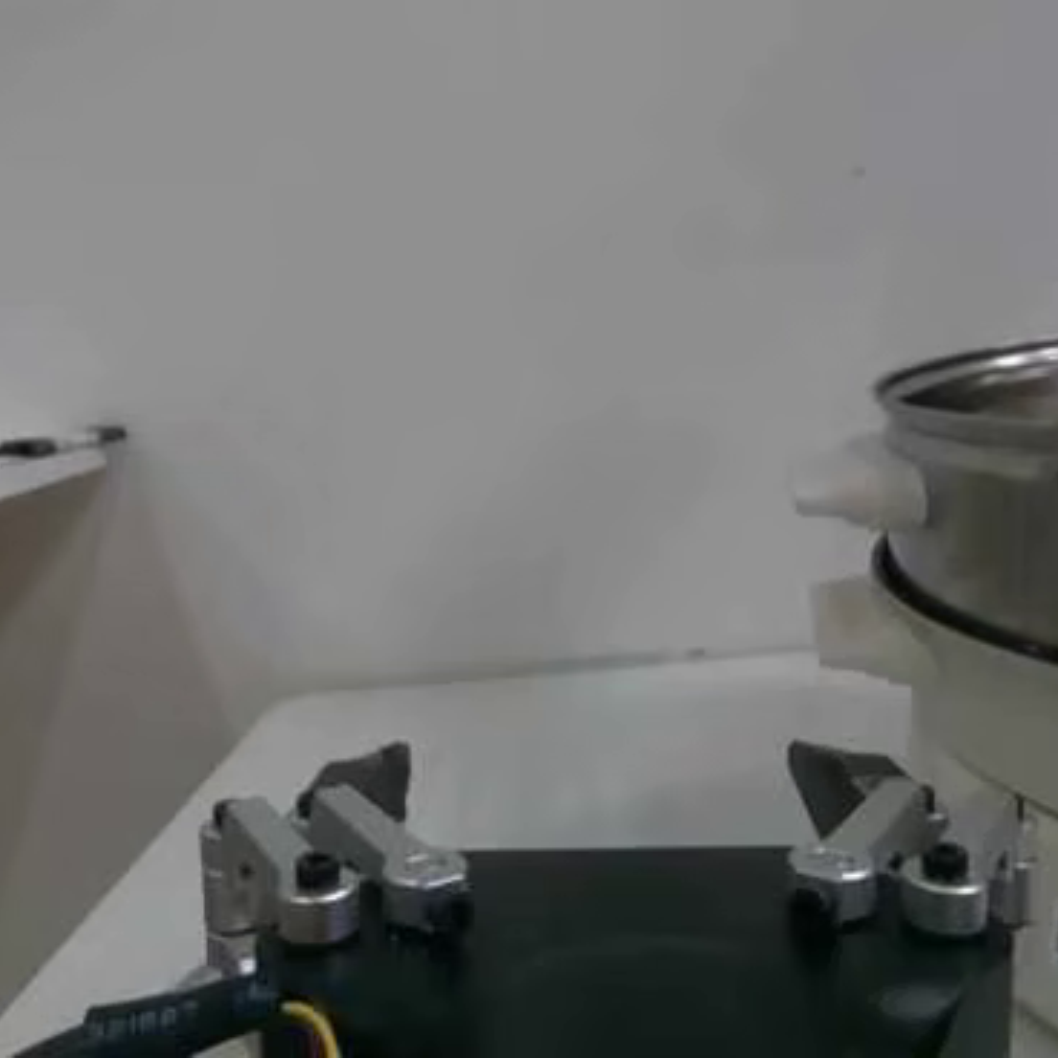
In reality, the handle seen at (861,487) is 4.6 centimeters wide.
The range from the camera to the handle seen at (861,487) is 33.7 centimeters.
